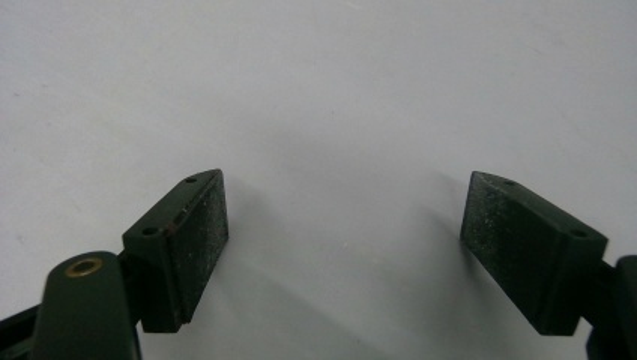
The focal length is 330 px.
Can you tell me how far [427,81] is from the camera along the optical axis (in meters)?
0.14

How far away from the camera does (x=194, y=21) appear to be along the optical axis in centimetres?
14.6

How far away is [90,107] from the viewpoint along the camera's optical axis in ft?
0.40

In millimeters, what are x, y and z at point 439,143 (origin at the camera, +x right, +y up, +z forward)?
(46, 14, 121)

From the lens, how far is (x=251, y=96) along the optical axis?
127mm

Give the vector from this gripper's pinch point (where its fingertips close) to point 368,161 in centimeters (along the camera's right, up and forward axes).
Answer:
(0.9, 1.5, 0.4)

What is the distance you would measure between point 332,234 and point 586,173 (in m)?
0.10

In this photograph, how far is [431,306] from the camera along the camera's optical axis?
0.312 feet

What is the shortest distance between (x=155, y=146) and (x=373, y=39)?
10.1 cm

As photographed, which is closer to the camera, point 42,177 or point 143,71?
point 42,177

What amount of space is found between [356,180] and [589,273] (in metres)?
0.07

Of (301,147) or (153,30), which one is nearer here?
(301,147)

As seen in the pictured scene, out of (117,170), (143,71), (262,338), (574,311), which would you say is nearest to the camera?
(574,311)

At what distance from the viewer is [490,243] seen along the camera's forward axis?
0.08m

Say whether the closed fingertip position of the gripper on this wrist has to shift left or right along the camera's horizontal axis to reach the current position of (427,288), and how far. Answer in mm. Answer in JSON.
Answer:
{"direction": "right", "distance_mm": 24}

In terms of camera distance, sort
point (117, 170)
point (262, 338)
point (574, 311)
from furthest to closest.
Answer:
point (117, 170) > point (262, 338) > point (574, 311)

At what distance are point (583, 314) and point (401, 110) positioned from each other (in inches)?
3.39

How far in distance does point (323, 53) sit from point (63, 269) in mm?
119

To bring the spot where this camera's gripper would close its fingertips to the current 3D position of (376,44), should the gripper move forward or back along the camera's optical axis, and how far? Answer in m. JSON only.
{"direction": "forward", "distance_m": 0.032}

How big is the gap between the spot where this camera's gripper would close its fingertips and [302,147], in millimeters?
25

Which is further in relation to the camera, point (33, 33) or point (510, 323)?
point (33, 33)

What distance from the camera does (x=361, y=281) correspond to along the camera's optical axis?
97mm

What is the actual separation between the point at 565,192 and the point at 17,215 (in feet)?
0.60

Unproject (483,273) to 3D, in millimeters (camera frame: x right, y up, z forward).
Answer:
(51, -29, 100)

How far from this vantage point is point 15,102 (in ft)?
0.40

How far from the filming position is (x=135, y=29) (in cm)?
14.2

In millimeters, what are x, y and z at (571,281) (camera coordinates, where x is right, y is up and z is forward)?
(49, -19, 62)
